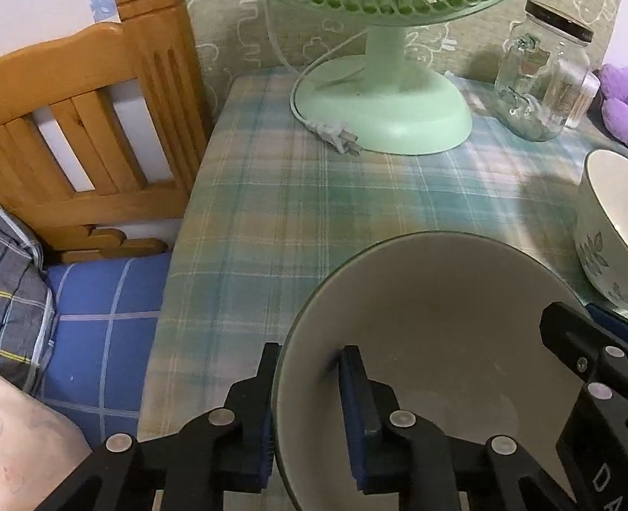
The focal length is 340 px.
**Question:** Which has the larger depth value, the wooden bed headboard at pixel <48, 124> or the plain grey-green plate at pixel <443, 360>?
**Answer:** the wooden bed headboard

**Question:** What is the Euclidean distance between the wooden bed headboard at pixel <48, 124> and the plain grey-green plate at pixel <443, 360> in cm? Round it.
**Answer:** 59 centimeters

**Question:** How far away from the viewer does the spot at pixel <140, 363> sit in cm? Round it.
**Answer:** 44 centimeters

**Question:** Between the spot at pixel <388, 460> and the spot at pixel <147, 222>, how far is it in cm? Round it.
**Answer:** 61 centimeters

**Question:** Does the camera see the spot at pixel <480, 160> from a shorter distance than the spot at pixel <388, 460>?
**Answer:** no

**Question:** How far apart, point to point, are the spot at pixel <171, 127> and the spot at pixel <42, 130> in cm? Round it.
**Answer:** 26 centimeters

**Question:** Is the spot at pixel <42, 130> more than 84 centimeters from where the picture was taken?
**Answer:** no

